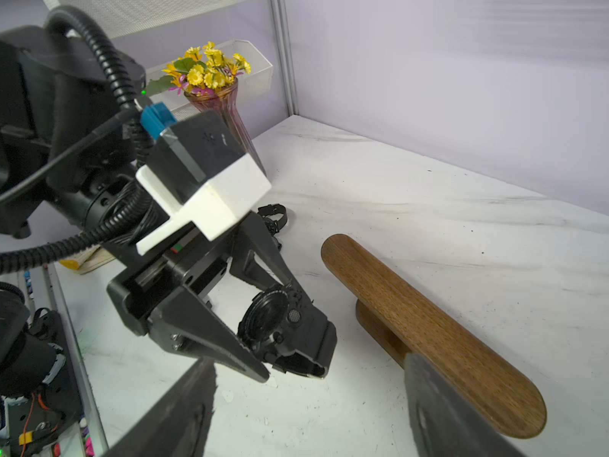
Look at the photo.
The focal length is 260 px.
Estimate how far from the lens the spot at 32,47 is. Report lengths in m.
Approximately 0.129 m.

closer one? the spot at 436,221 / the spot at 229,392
The spot at 229,392.

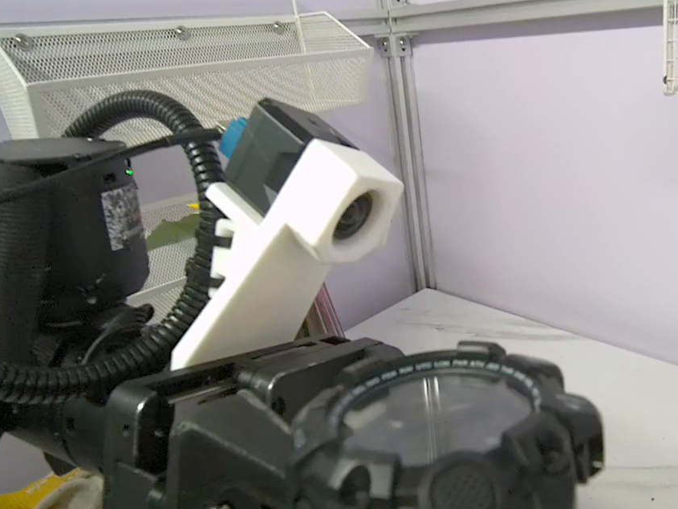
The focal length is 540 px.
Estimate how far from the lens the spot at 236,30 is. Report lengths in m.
Approximately 0.681 m.

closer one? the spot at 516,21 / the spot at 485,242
The spot at 516,21.

